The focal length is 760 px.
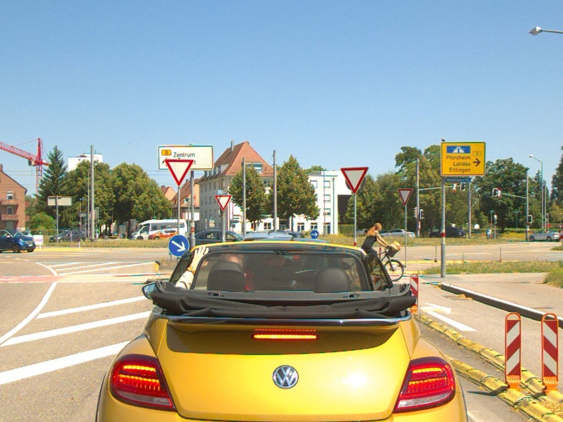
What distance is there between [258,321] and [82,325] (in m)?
9.85

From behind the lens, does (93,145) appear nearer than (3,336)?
No

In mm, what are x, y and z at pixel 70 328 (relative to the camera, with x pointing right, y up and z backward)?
(-3379, -1802, -12223)

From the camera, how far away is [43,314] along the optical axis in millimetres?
14731

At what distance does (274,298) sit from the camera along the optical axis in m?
3.77

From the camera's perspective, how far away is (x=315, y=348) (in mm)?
3419

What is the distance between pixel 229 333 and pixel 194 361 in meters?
0.21

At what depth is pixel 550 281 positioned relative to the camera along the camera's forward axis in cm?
2089

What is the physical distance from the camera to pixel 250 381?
3.23 m

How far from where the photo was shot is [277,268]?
4641mm

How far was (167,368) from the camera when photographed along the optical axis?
11.4 feet

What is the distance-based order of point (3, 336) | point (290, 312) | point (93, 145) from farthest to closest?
point (93, 145) > point (3, 336) > point (290, 312)

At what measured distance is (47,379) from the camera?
313 inches

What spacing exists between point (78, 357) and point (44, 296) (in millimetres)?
10138

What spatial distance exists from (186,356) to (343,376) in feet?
2.32

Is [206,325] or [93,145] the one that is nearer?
[206,325]

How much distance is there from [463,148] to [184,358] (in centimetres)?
2353

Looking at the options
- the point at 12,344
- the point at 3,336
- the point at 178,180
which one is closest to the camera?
the point at 12,344

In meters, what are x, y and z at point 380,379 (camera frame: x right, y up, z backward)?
(0.43, -0.69, -3.27)

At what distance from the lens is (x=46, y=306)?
1626 cm

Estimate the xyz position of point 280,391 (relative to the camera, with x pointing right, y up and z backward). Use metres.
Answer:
(0.00, -0.72, -3.19)

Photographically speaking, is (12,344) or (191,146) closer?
(12,344)

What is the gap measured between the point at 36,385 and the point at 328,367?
198 inches
